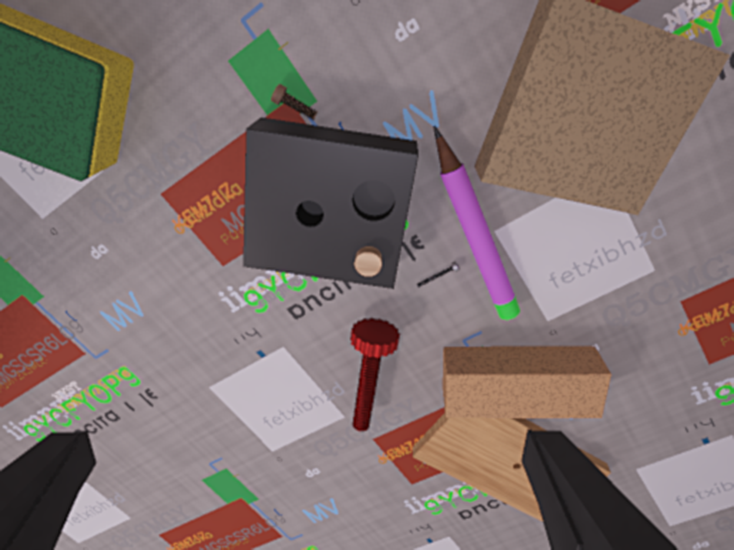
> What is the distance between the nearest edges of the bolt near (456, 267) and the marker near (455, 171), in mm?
10
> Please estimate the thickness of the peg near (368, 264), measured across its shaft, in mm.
13
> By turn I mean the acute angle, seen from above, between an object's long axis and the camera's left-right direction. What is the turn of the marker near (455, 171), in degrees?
65
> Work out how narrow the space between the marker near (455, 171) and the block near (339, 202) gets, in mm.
9
